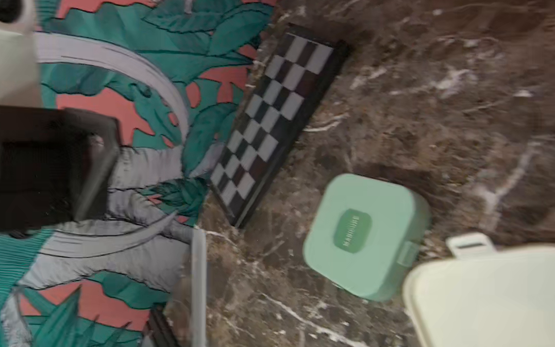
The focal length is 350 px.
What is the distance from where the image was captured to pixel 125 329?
69.6cm

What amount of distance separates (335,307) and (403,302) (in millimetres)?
75

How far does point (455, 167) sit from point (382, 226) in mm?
77

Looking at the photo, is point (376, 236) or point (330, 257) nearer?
point (376, 236)

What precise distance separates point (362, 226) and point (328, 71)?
0.714 feet

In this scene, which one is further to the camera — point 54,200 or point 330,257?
point 330,257

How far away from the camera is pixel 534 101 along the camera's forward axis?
0.34 meters

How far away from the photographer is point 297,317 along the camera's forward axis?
1.398 ft

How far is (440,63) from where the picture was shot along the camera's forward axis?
40.9 cm

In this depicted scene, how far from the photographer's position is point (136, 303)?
703 millimetres

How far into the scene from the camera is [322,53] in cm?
51.0

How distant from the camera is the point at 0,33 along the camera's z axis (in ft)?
0.57

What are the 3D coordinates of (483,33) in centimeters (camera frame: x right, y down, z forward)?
(17.9, -11.6, 39.0)

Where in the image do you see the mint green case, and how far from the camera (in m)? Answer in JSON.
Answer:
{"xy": [365, 236], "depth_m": 0.366}

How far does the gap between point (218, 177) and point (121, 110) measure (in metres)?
0.23

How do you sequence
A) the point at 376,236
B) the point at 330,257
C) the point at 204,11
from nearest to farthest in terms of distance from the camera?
1. the point at 376,236
2. the point at 330,257
3. the point at 204,11

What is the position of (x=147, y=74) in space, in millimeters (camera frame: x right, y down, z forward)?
(-251, -177, 650)

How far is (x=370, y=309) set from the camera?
365 millimetres
